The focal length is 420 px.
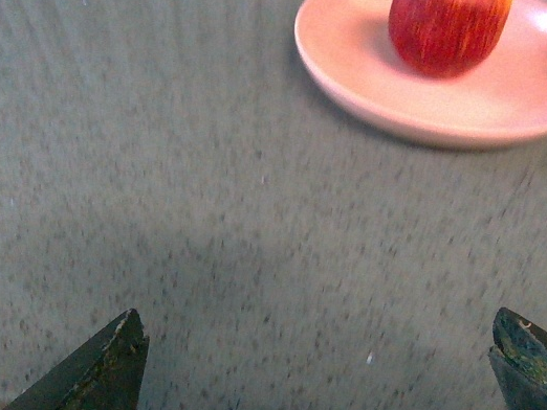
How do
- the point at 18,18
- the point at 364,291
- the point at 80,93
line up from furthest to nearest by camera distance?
the point at 18,18
the point at 80,93
the point at 364,291

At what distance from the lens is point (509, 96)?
0.892ft

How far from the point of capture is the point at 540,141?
252 mm

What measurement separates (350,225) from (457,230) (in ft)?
0.175

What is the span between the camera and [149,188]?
22.6cm

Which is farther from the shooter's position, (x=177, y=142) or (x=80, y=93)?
(x=80, y=93)

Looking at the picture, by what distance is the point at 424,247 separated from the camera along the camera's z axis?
0.201 metres

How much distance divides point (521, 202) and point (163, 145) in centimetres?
20.1

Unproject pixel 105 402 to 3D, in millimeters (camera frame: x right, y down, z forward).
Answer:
(-32, 38, 77)

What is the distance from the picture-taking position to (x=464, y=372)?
164 millimetres

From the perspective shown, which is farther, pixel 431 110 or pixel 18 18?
pixel 18 18

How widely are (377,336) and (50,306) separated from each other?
14.4 cm

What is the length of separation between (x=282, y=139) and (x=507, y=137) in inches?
4.79

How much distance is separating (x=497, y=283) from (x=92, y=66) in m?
0.292

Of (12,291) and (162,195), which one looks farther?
(162,195)

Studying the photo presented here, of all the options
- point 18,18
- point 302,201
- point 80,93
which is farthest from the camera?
point 18,18

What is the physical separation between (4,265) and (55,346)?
0.177 ft

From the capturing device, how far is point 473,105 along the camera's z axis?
26.7 cm

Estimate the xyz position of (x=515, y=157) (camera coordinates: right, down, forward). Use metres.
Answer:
(0.140, -0.028, 0.242)

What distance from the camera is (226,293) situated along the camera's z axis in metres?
0.186

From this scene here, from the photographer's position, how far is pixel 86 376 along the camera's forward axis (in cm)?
7.3

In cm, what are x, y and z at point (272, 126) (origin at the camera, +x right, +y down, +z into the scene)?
(0.0, -4.8, 25.9)

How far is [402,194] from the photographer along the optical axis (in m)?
0.224
